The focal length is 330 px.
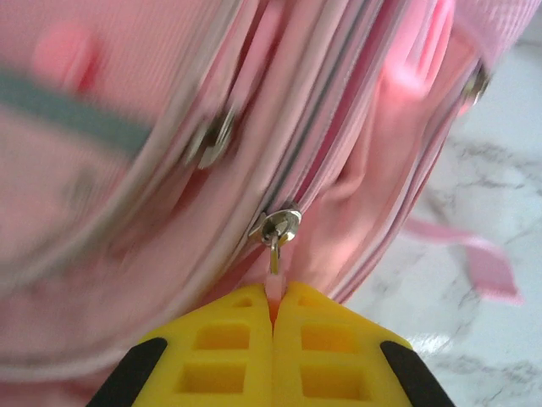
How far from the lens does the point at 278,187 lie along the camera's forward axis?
0.360 ft

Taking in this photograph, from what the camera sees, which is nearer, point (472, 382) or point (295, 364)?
point (295, 364)

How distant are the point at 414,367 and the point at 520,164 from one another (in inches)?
8.97

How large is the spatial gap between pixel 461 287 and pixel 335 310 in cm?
18.5

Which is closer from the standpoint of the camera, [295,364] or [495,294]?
[295,364]

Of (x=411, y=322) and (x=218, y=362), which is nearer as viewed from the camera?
(x=218, y=362)

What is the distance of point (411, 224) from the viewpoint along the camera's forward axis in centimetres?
21.8

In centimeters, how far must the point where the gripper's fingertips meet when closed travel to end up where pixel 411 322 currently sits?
16.0

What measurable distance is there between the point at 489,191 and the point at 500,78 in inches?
3.03

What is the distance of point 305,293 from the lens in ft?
0.275

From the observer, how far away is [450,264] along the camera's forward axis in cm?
21.9

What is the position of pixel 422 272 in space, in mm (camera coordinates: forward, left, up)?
(217, -100, -47)

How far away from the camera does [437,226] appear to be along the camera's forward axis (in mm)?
219

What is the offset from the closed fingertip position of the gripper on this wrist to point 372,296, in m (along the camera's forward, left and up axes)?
(0.120, -0.066, -0.032)

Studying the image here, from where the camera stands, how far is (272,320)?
2.88 inches

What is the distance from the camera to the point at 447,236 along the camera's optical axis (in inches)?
8.63

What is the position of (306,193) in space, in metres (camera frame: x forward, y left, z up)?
(0.110, -0.012, 0.003)

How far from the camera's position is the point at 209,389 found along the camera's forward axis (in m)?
0.061

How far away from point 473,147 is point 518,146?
1.26 inches

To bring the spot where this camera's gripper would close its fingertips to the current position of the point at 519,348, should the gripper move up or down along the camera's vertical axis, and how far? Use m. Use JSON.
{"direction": "down", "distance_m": 0.068}

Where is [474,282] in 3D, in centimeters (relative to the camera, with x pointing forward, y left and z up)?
(21.9, -13.7, -5.4)

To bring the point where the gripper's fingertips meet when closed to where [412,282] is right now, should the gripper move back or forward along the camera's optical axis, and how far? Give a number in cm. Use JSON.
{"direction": "forward", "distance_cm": 12.2}

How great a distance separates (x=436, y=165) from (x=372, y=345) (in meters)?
0.189

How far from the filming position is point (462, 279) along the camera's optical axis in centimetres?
21.9
